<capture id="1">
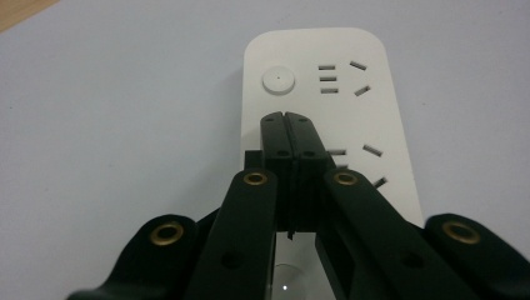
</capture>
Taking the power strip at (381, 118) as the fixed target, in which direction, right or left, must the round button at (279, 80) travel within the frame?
Right
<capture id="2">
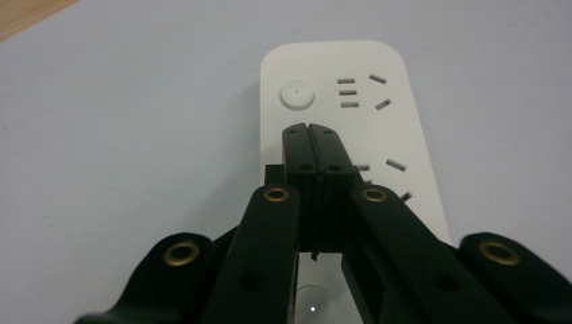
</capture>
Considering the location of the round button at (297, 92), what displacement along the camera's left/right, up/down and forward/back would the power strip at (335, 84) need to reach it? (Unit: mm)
Left: 17 millimetres; down: 4 millimetres; back: 2 millimetres
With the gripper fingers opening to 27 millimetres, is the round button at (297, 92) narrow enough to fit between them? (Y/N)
Y
